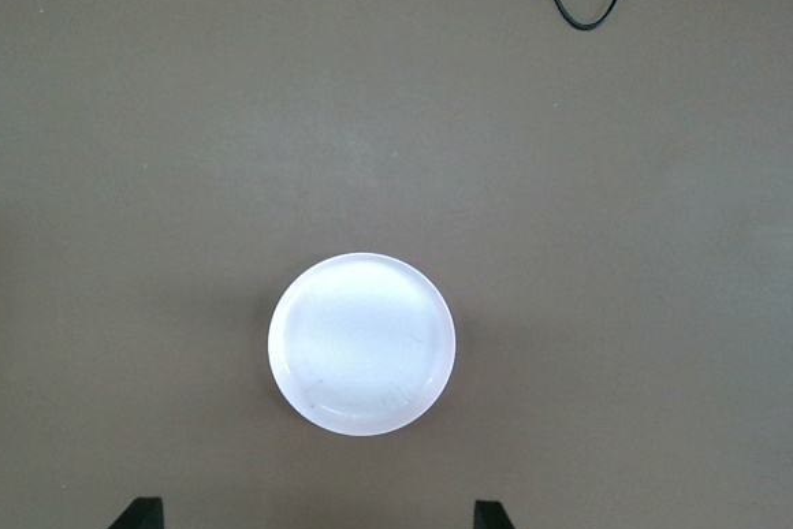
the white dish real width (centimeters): 18.5
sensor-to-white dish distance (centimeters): 53.4
